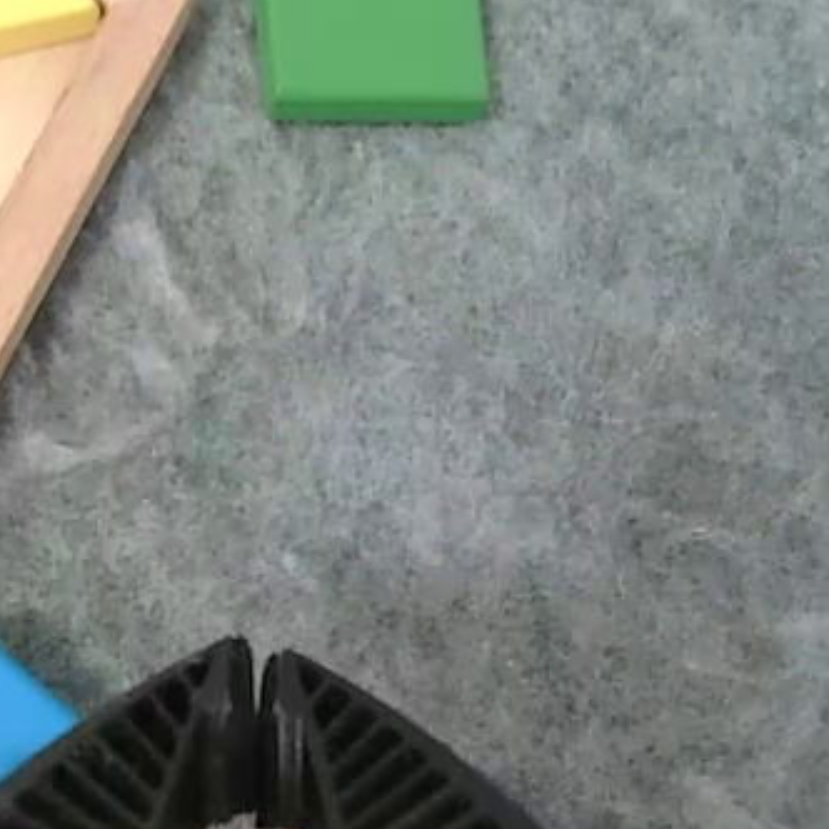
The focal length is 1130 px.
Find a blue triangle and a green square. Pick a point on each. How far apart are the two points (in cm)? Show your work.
Blue triangle: at (16, 712), depth ≈ 15.4 cm
Green square: at (370, 18), depth ≈ 17.8 cm
Offset in the image plane ≈ 11.5 cm
Depth offset = 17.8 − 15.4 = 2.4 cm
Distance = √(offset in the image plane² + depth offset²) = √(11.5² + 2.4²) = 11.7 cm
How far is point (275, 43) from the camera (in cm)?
17.5
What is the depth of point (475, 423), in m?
0.183
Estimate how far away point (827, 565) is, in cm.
19.2
